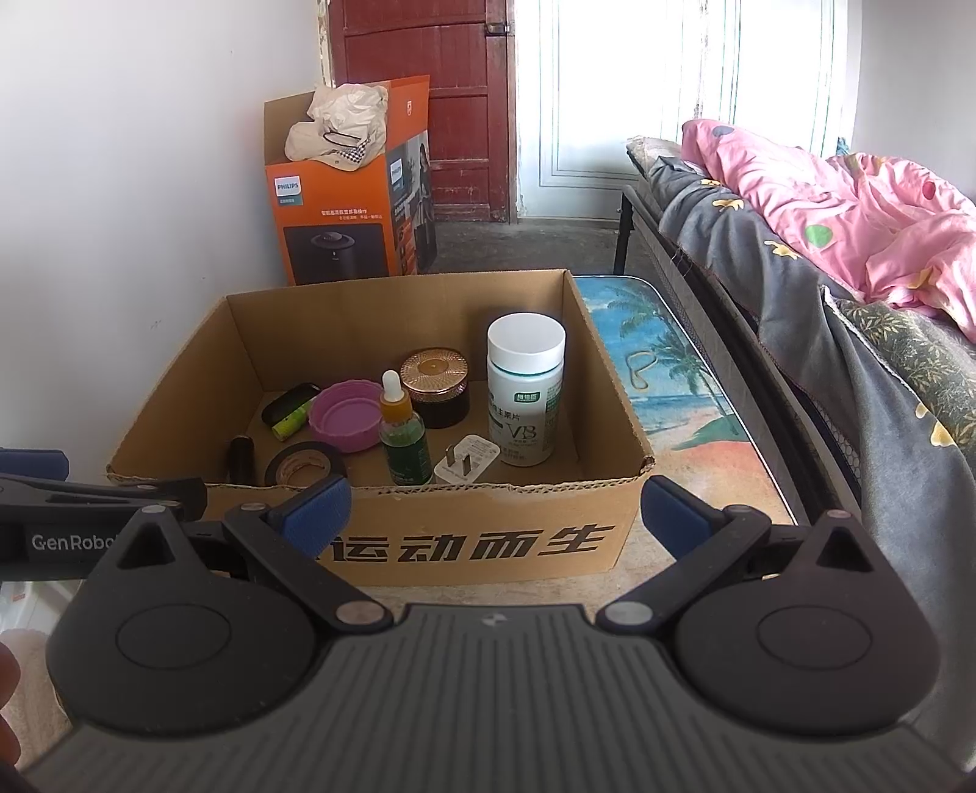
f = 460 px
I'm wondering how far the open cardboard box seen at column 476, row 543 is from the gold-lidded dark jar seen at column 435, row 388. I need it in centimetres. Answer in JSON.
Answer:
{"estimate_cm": 15.4}
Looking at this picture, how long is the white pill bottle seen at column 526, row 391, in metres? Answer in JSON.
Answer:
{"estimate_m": 0.114}
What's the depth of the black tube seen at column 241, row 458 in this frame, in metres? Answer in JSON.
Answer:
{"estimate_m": 0.322}
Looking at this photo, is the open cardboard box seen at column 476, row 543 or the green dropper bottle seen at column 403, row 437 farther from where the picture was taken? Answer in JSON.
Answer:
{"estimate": "green dropper bottle"}
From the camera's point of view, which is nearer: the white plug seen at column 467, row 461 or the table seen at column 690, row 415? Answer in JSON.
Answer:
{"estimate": "white plug"}
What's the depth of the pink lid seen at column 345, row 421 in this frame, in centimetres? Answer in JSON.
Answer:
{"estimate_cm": 37.4}
